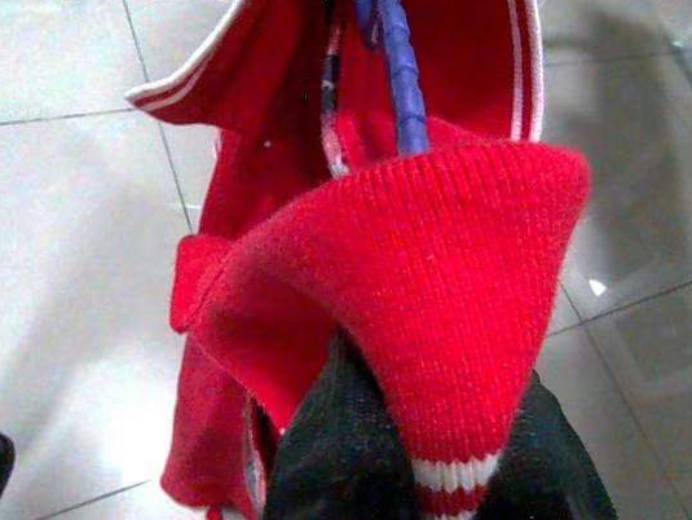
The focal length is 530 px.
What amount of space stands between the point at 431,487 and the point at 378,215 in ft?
0.100

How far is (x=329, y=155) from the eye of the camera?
114 millimetres

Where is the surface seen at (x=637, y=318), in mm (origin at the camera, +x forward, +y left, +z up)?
(907, -519, -105)

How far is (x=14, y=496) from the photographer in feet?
1.994

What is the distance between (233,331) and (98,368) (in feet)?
2.163

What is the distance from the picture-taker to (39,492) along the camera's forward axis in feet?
2.012

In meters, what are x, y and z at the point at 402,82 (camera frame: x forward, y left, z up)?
(0.096, -0.010, 0.032)

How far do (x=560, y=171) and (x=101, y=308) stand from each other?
75.4cm

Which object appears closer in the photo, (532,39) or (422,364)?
(422,364)

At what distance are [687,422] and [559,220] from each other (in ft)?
3.273

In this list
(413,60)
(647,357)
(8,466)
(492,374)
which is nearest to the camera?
(492,374)

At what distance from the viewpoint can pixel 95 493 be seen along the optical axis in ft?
2.042

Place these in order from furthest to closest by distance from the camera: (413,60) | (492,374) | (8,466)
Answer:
(8,466), (413,60), (492,374)

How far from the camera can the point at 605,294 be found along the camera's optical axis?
91.7 centimetres

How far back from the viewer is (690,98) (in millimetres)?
1223

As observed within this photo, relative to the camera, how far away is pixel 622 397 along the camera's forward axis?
0.843 m

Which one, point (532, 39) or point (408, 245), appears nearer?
point (408, 245)

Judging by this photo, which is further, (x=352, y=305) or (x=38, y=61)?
(x=38, y=61)

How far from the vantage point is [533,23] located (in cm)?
12.0

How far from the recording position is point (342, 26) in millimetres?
129

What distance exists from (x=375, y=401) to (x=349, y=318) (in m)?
0.010

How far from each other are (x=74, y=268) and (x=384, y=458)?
0.779m

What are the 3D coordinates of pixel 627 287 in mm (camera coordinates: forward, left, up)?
(931, -514, -51)
